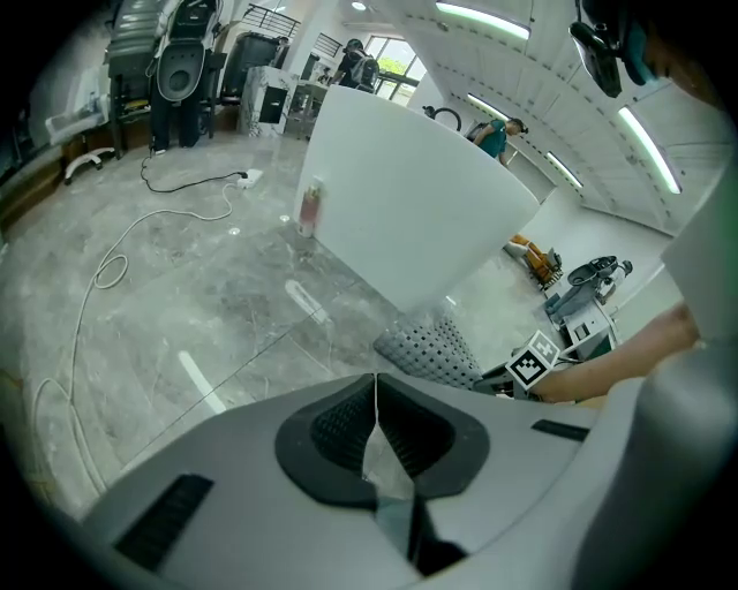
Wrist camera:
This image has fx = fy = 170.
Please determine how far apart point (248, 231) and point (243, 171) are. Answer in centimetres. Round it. about 67 centimetres
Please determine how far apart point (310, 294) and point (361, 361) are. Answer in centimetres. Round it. about 27 centimetres
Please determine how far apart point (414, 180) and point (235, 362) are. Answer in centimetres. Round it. about 67 centimetres
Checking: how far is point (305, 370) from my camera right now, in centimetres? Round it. about 42 centimetres
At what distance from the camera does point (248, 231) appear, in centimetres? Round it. about 59 centimetres
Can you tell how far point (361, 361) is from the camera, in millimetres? about 505 millimetres
